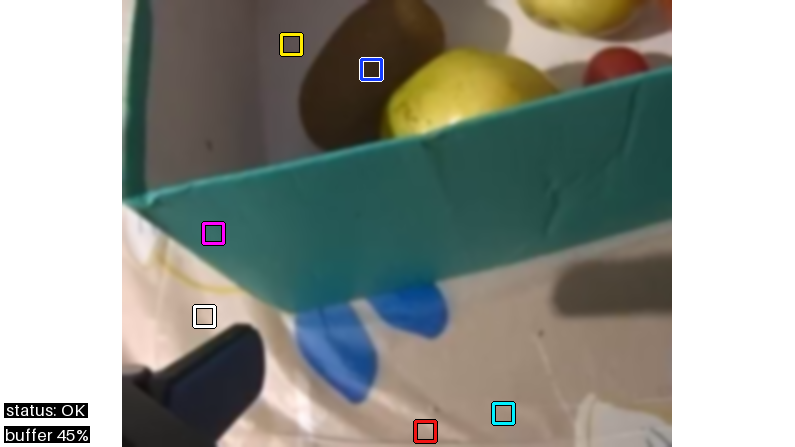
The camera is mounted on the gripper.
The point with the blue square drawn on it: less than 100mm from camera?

Nope.

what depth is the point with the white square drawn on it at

The z-distance from the camera to the point with the white square drawn on it is 254mm.

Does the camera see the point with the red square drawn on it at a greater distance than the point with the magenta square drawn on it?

Yep.

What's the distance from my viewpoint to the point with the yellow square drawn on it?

Along the camera's viewing axis, the point with the yellow square drawn on it is 293mm out.

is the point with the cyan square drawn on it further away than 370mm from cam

Nope.

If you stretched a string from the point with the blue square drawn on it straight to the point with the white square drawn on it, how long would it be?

The direct distance between the point with the blue square drawn on it and the point with the white square drawn on it works out to 120mm.

